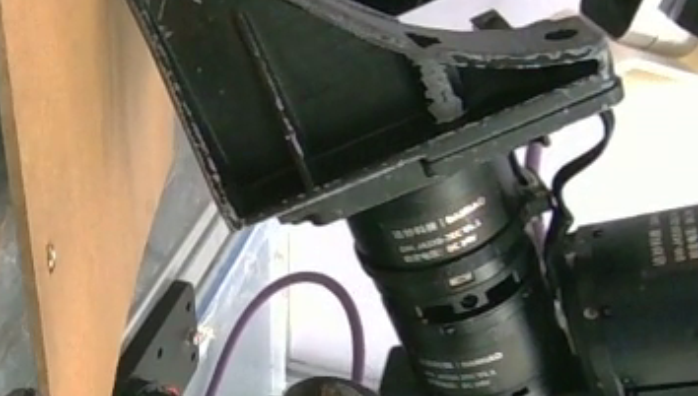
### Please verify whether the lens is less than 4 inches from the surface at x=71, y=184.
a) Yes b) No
b

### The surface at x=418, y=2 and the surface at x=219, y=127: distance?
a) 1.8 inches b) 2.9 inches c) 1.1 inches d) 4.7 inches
d

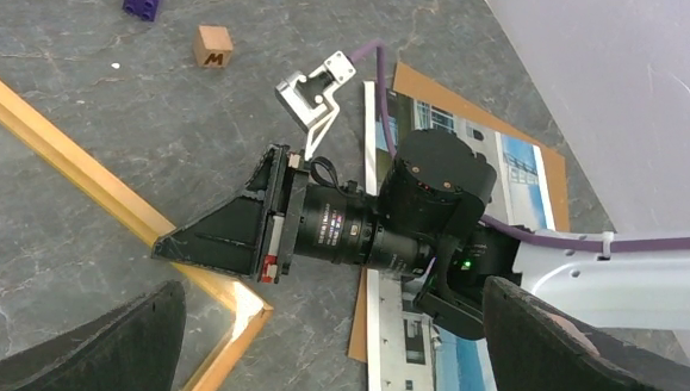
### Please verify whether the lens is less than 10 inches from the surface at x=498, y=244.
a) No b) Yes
a

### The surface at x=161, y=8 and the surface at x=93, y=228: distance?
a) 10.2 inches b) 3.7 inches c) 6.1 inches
a

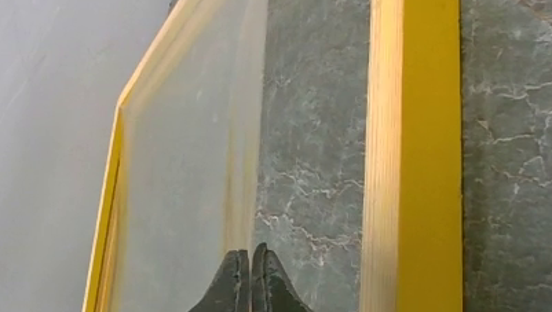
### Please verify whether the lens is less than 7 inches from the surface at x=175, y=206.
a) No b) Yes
a

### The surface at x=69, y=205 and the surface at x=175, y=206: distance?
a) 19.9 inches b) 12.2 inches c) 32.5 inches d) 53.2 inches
b

